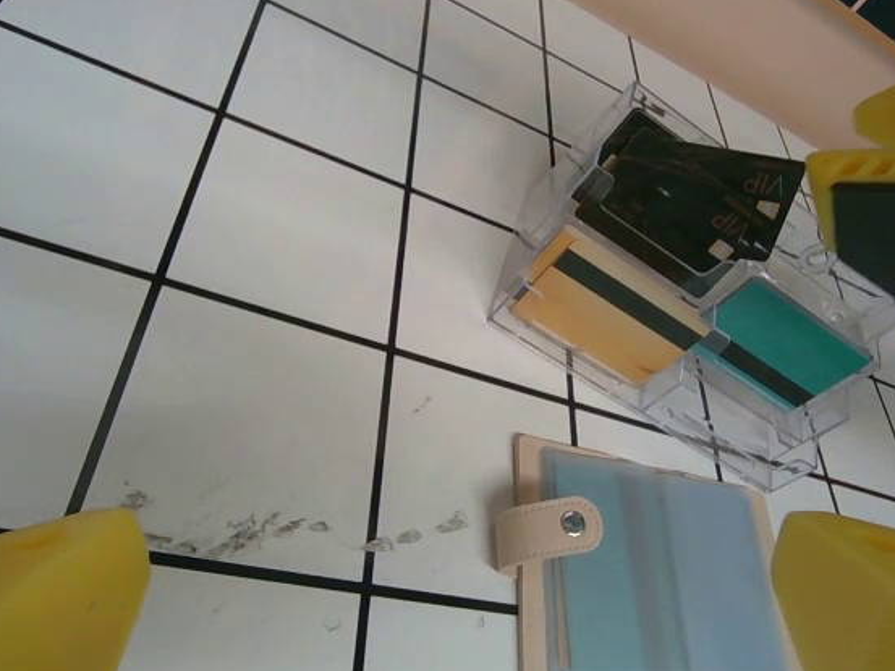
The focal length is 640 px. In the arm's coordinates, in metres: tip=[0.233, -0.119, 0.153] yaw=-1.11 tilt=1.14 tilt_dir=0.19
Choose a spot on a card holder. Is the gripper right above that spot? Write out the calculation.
Card holder: pixel (646, 595)
Spot straight below the gripper: (224, 648)
Error right in the image ≈ 0.173 m
Error up in the image ≈ 0.030 m
Image right, in the arm's axes = (cos(yaw), sin(yaw)) = (cos(-1.11), sin(-1.11)) = (0.445, -0.896)
Image up, in the arm's axes = (-sin(yaw), cos(yaw)) = (0.896, 0.445)
Move = error right * image right + error up * image up = 0.173 * (0.445, -0.896) + 0.030 * (0.896, 0.445) = (0.104, -0.142) m
Goal = tip + move = (0.233, -0.119) + (0.104, -0.142) = (0.337, -0.261) m
Length of the move = sqrt(0.104^2 + (-0.142)^2) = 0.176 m
Lined up (within 0.02 m)? 0.176 >= 0.02, so no
